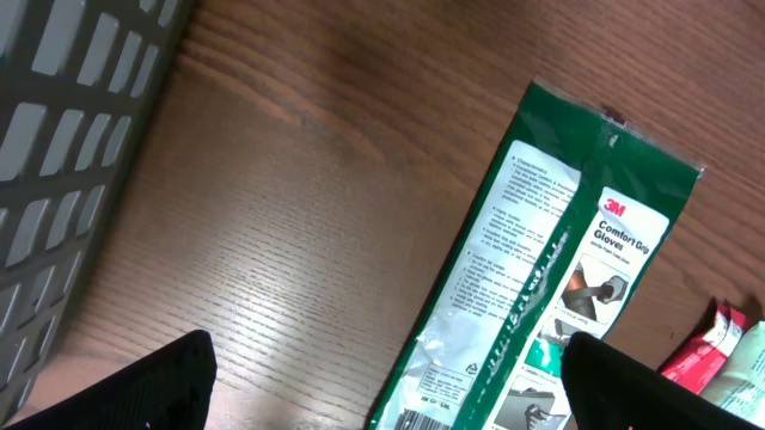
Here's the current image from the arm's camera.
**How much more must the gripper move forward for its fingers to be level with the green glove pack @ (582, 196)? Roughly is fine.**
16 cm

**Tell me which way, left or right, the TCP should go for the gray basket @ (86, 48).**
Left

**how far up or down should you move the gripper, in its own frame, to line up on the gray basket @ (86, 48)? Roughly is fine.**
7 cm up

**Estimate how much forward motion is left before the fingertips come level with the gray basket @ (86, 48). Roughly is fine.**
8 cm

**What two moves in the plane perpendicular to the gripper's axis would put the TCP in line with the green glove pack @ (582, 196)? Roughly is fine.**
13 cm to the right and 3 cm down

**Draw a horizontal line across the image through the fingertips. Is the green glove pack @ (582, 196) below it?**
No

